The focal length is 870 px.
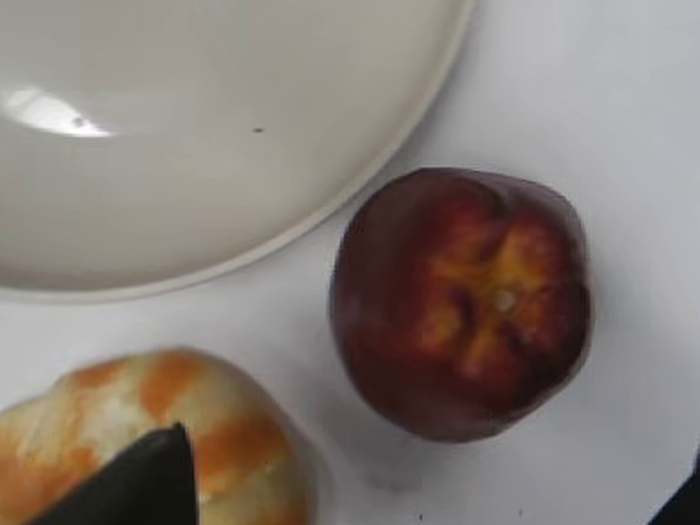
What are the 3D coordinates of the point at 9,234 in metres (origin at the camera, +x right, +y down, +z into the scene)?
(-0.091, -0.008, 0.246)

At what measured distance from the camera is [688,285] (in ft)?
0.907

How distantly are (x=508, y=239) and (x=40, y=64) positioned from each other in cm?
14.3

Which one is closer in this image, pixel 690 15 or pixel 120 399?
pixel 120 399

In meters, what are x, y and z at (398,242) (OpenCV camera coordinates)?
(0.011, -0.005, 0.201)

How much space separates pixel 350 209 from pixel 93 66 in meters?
0.082

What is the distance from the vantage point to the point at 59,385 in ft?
0.822

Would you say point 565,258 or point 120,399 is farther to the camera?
point 120,399

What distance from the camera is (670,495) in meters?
0.277

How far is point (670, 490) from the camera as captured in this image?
0.909ft

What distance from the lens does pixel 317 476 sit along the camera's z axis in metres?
0.264

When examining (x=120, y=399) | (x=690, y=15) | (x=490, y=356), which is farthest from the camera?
(x=690, y=15)

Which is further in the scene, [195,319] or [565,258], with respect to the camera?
[195,319]

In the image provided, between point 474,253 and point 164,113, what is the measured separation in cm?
11.1

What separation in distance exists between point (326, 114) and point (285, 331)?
65 millimetres

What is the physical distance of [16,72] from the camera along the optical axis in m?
0.250

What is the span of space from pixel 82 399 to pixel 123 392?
1.2cm

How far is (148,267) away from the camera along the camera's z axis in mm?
239

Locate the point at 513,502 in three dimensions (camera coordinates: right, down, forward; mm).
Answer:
(51, 75, 272)

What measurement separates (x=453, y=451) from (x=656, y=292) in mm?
83

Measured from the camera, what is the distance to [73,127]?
25.2 cm

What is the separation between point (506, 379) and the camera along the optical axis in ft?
0.618

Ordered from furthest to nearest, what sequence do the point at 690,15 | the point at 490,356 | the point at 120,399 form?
the point at 690,15 > the point at 120,399 > the point at 490,356
